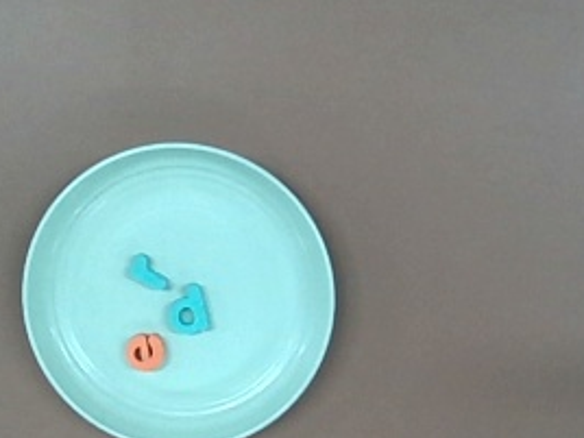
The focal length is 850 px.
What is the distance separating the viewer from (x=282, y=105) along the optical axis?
0.551 metres

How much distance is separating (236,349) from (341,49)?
20.4 centimetres

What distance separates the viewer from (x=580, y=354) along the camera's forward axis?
1.856 ft

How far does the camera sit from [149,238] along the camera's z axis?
1.804ft

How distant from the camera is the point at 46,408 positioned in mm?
564

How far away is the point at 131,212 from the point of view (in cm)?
54.8

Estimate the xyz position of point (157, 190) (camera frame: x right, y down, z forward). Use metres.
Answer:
(-0.086, -0.017, 0.546)

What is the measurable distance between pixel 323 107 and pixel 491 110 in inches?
4.21

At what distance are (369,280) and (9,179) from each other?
0.801 feet

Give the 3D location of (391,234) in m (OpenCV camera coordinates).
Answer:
(0.064, 0.011, 0.557)

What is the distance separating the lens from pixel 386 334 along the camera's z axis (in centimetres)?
56.2

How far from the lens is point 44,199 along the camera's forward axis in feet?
1.814

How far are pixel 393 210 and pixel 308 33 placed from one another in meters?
0.123

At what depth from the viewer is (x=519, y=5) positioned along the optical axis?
54.8 cm

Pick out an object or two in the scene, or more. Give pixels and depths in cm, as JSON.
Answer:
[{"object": "pale green plate", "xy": [264, 219], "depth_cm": 54.7}]
